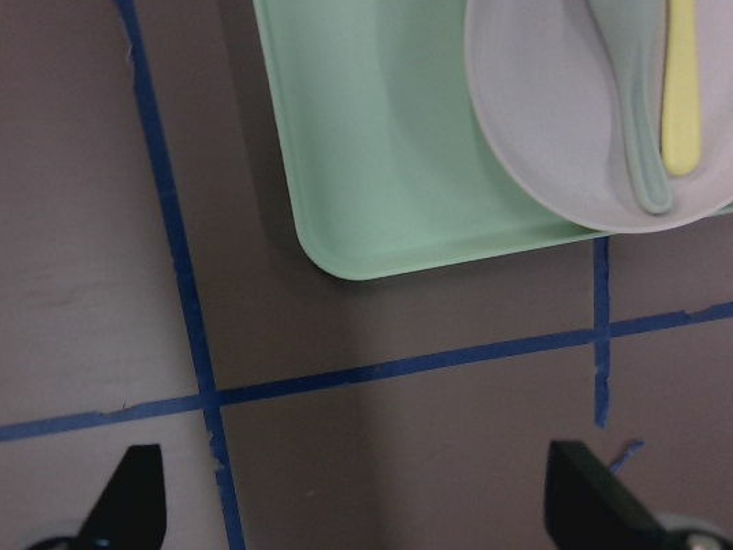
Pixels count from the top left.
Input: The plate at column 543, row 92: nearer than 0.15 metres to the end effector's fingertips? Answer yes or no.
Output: No.
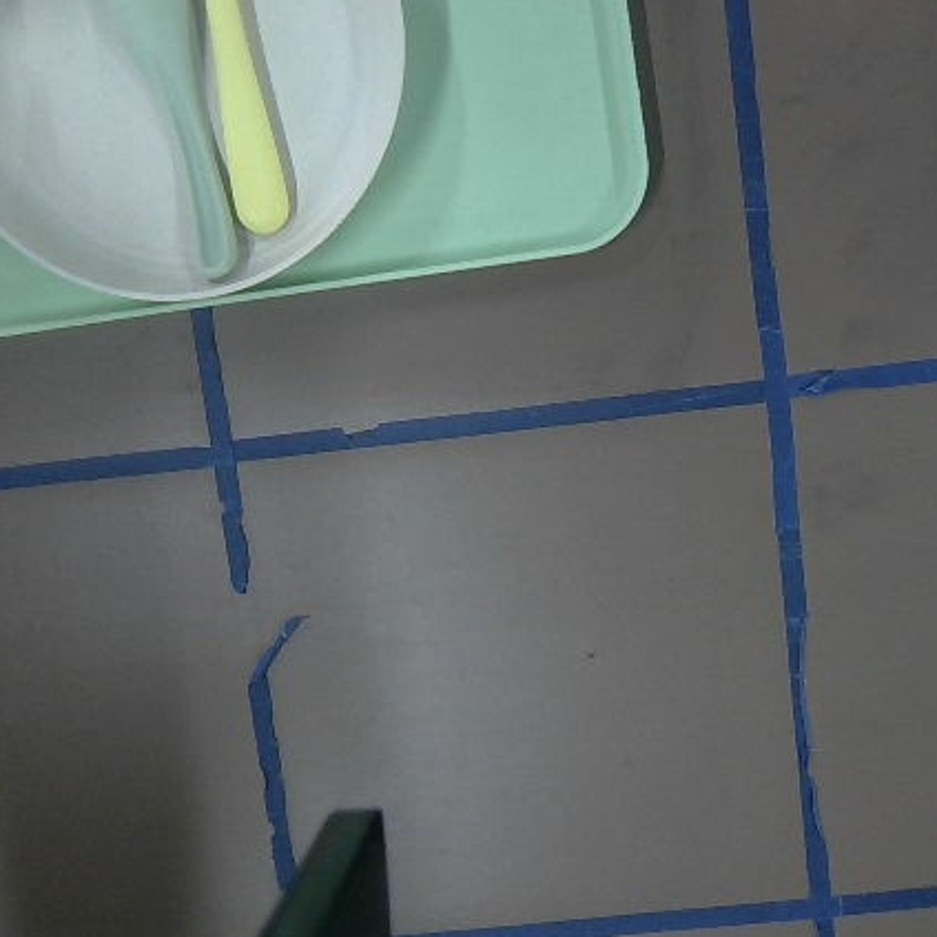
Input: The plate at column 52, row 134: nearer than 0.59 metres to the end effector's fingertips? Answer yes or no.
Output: Yes.
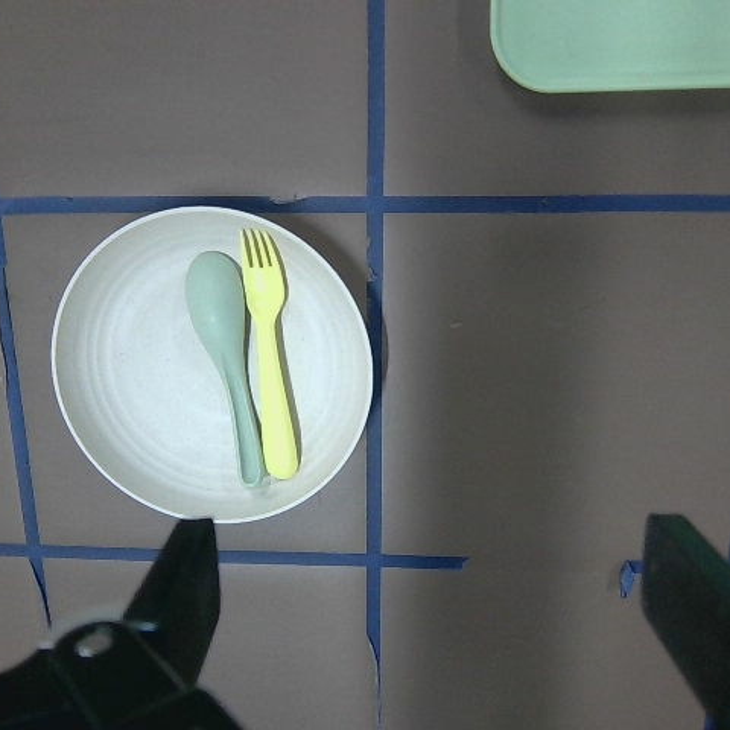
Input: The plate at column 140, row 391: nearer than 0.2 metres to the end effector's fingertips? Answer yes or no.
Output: No.
